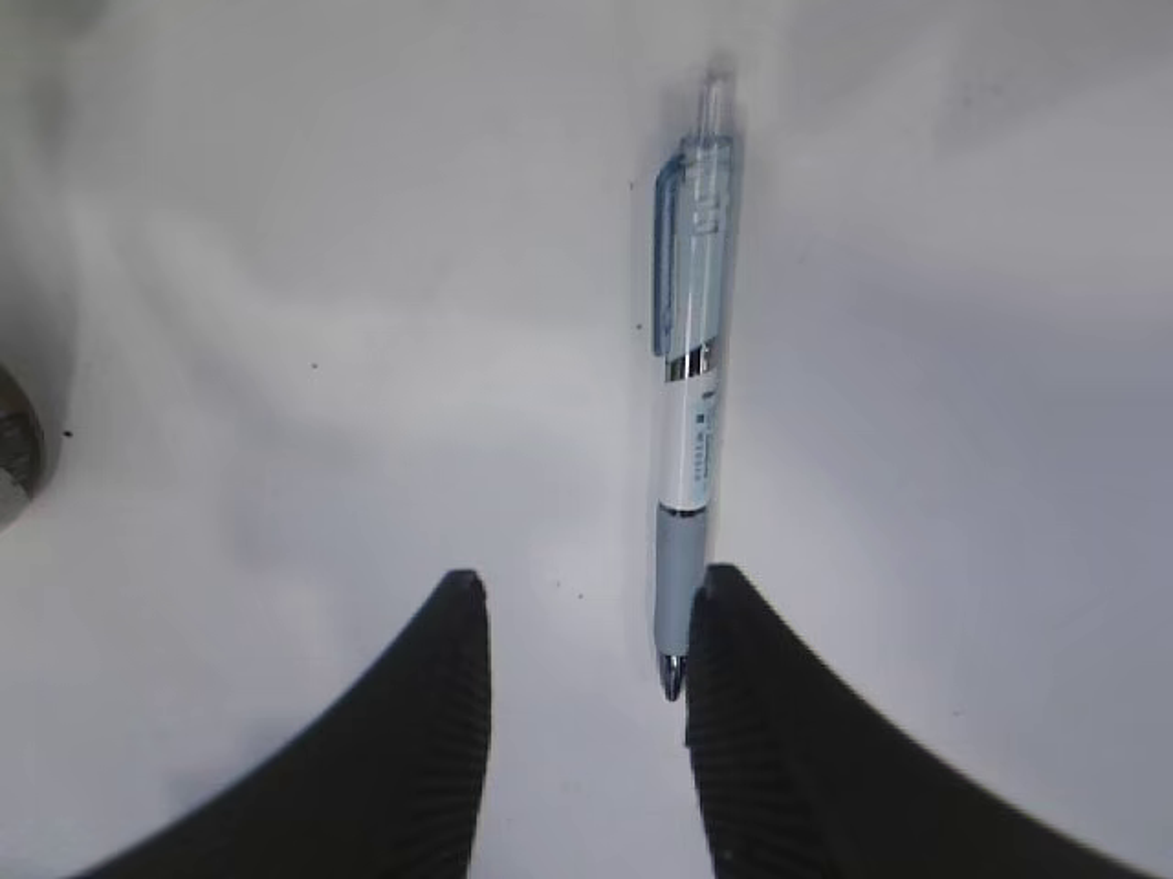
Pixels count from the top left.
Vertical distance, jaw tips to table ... 96 mm
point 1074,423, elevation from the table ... 0 mm
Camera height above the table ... 198 mm
